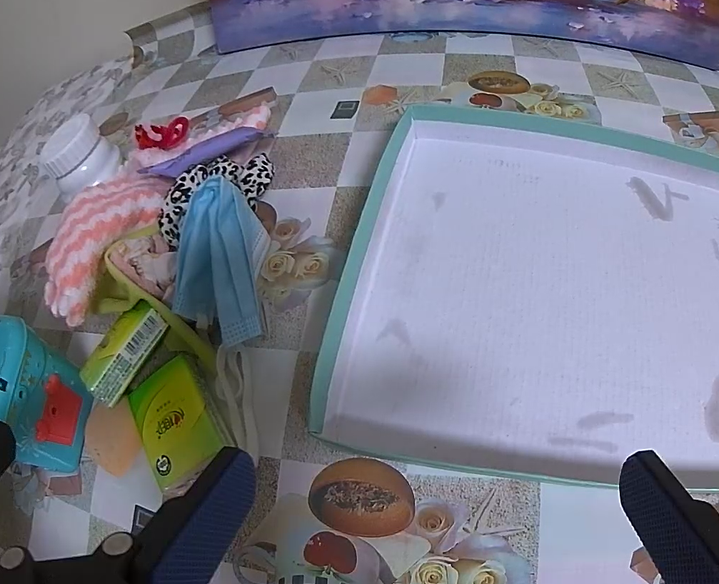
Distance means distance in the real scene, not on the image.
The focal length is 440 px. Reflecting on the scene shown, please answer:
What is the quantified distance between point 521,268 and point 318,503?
0.172 meters

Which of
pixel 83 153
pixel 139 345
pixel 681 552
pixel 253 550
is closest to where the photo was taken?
pixel 681 552

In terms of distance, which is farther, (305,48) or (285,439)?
(305,48)

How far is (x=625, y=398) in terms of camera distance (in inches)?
7.61

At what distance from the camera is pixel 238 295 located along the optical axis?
0.751 ft

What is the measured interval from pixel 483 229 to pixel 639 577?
0.220m

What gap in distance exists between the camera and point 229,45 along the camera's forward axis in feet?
1.499

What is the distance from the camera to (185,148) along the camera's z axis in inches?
14.22

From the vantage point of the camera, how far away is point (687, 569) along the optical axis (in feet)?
0.174

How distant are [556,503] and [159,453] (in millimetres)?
206

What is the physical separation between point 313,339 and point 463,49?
32.2 centimetres

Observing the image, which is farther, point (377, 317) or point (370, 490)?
point (377, 317)

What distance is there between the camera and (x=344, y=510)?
0.198 meters

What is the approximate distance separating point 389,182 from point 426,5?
25.6cm

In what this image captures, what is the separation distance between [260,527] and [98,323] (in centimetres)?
19.9

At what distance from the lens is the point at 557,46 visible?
0.366 metres

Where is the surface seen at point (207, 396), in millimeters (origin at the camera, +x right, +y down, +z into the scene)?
(-86, 56, 228)

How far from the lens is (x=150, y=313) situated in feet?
0.777

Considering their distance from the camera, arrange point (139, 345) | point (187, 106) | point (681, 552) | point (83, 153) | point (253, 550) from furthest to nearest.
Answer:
1. point (187, 106)
2. point (83, 153)
3. point (139, 345)
4. point (253, 550)
5. point (681, 552)

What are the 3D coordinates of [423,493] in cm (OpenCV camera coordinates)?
(2.9, 9.8, 19.5)

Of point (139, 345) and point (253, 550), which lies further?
point (139, 345)

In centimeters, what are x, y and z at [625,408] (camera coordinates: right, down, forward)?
(13.6, 6.0, 19.1)

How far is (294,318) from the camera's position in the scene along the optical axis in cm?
26.0
